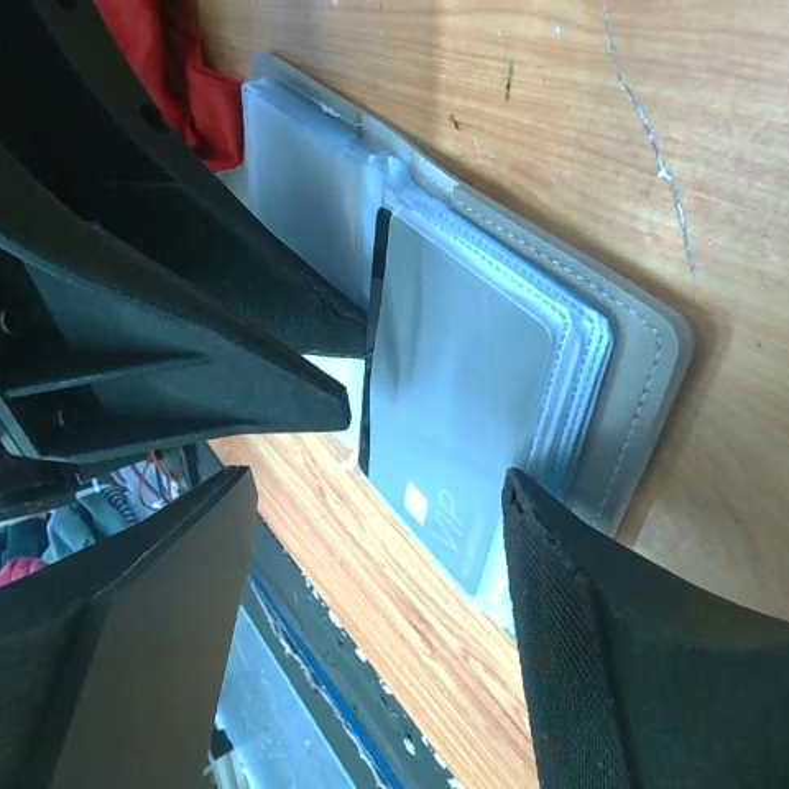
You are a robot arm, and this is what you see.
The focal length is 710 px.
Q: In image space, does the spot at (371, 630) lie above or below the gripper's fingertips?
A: below
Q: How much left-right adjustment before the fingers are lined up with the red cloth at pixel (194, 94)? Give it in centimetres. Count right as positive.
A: -6.6
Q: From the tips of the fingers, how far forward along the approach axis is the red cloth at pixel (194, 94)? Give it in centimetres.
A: 15.4
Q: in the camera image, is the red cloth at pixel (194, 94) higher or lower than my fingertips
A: higher
